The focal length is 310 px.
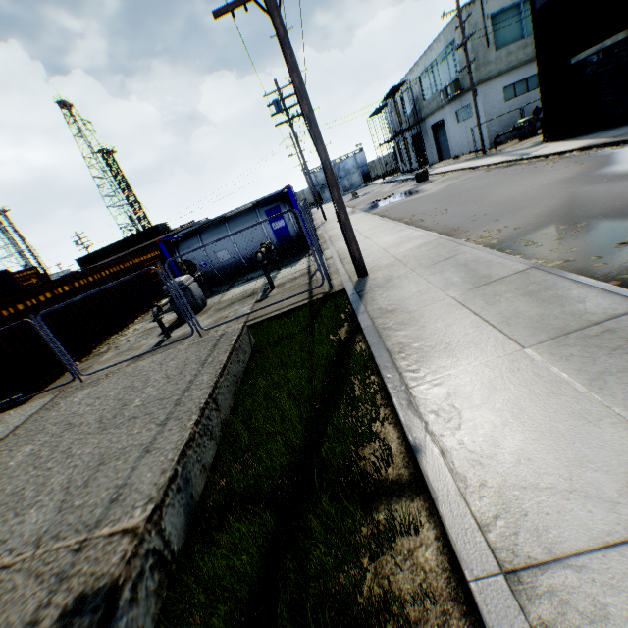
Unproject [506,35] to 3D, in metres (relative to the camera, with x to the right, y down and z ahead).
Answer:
(14.34, -20.69, 23.36)

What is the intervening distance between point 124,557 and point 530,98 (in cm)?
3461

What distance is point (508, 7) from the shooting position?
74.5 feet

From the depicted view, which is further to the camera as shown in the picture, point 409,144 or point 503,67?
point 409,144

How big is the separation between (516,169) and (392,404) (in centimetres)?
1583

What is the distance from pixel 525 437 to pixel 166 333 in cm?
964

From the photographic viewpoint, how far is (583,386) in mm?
2725

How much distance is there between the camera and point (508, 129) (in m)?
25.5

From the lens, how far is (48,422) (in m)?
5.53

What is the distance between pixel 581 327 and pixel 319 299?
205 inches

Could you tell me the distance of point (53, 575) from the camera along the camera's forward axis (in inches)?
94.3

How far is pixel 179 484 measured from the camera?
304cm

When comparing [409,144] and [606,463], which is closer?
[606,463]

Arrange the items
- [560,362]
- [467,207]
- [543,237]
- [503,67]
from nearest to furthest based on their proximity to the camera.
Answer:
[560,362]
[543,237]
[467,207]
[503,67]

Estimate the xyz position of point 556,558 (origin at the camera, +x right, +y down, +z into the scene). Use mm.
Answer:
(1381, 1393, 1786)

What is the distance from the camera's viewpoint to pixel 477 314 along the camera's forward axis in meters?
4.38

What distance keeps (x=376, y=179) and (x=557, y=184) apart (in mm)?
53990

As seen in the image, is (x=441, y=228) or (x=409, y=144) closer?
(x=441, y=228)

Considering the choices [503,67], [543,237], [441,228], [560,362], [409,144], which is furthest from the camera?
[409,144]

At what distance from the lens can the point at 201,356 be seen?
559cm

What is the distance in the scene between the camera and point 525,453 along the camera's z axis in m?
2.39

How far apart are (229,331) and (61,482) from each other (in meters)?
3.39

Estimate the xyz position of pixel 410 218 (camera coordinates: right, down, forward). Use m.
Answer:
(4.15, -4.11, 13.48)
